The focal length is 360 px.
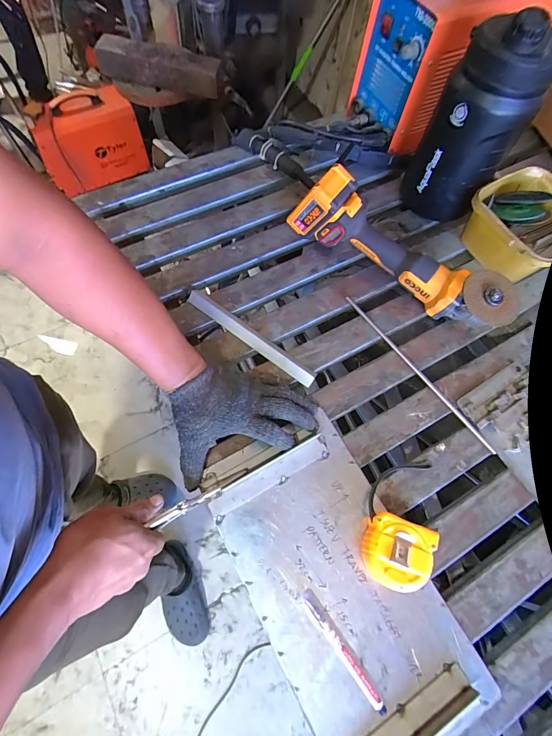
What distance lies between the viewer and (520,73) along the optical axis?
43.3 centimetres

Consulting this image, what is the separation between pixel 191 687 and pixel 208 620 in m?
0.171

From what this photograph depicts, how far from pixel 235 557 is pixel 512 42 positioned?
2.293 ft

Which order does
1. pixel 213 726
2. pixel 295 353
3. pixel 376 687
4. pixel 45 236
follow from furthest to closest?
pixel 213 726, pixel 295 353, pixel 376 687, pixel 45 236

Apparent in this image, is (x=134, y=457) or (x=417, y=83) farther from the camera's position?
(x=134, y=457)

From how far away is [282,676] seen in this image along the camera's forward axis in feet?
3.548

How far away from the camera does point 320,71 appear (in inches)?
58.69

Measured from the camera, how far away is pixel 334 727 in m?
0.388

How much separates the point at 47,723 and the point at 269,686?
620mm

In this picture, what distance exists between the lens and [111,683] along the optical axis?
1049 mm

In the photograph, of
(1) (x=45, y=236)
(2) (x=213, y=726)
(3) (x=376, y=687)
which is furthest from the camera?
(2) (x=213, y=726)

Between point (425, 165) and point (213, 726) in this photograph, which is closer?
point (425, 165)

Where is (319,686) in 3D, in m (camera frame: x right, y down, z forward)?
(0.048, 0.350, 0.401)

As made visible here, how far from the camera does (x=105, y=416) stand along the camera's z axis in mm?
1371

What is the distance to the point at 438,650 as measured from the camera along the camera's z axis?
0.418 meters

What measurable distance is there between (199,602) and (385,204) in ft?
3.972

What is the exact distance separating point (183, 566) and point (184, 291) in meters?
0.923

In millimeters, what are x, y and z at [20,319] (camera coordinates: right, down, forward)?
(-1073, -207, 1470)

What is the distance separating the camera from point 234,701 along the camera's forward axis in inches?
41.58

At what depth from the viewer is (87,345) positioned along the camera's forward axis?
1.425 meters

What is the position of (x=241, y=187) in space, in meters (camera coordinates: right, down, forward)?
(-0.066, -0.346, 0.672)

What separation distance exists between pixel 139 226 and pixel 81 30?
197.4 centimetres

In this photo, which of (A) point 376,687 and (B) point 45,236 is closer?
(B) point 45,236
